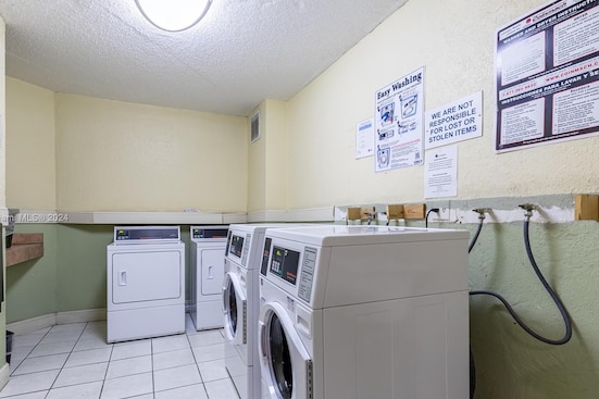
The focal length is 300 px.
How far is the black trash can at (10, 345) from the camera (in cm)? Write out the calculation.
Endpoints: (10, 330), (8, 363)
Actual span ≈ 25.6 cm
Apparent span = √((10 − 8)² + (363 − 330)²) = 33 px
Distance from the camera = focal length × actual span / apparent span = 300 × 25.6 / 33 = 232.7 cm
